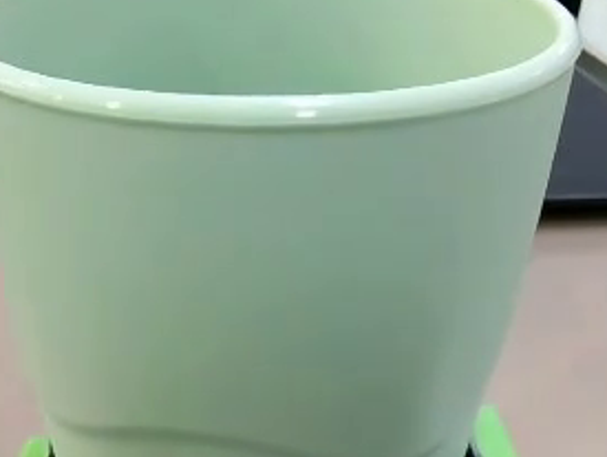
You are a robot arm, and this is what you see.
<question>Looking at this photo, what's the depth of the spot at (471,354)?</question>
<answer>Around 9.2 centimeters.</answer>
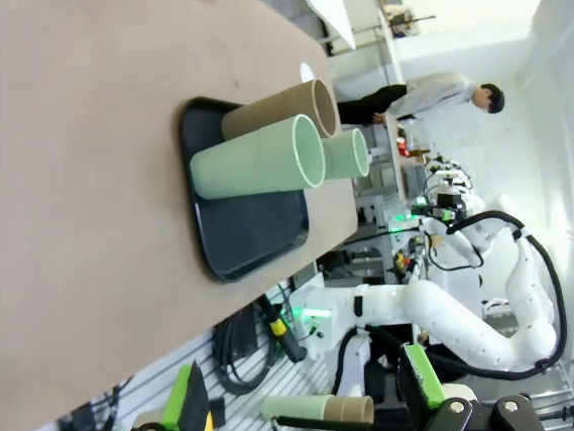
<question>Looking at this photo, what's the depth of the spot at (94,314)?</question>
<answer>Around 31.1 centimeters.</answer>
